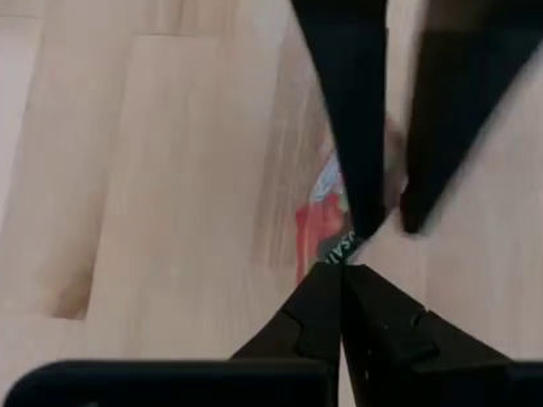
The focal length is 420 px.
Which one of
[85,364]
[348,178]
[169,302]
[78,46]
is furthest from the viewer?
[78,46]

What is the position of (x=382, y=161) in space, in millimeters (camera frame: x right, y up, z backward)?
(22, 8, -85)

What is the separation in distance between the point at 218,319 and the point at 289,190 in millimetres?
59

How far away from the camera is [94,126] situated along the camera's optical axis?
7.55 inches

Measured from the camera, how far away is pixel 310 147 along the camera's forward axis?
177mm

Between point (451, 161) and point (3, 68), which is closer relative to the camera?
point (451, 161)

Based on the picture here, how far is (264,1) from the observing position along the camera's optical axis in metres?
0.189

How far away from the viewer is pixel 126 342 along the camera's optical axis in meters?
0.176

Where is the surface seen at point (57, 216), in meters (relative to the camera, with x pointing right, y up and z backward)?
(-0.091, -0.006, -0.188)

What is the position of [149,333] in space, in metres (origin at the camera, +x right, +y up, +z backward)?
(-0.049, -0.052, -0.175)

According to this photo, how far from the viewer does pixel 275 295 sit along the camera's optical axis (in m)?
0.170

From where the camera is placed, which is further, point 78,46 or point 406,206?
point 78,46

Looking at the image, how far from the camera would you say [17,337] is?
0.182m

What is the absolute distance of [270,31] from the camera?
187 mm

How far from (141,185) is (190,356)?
0.242 ft

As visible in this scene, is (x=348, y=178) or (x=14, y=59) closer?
(x=348, y=178)

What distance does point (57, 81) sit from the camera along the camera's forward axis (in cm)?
19.8

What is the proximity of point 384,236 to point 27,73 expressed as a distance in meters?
0.175

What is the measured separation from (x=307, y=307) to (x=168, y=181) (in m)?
0.121

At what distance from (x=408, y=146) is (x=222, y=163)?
10.6 centimetres

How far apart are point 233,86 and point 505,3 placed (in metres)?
0.133

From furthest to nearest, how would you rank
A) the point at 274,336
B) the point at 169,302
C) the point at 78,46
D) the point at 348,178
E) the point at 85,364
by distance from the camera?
the point at 78,46 → the point at 169,302 → the point at 348,178 → the point at 274,336 → the point at 85,364

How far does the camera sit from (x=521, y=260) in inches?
6.29
